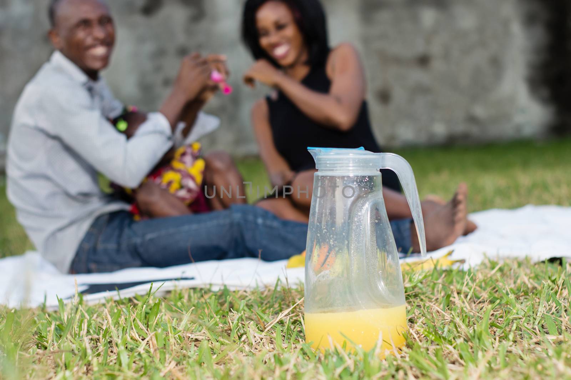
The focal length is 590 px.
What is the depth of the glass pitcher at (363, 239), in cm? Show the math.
Edge pixels: (368, 151), (363, 349)
Physical size: about 38.1 cm
Size in the image = sqrt((368 - 363)^2 + (349 - 151)^2) = 198 px
Distance from the camera = focal length * physical size / size in the image = 590 * 38.1 / 198 = 113.5 cm
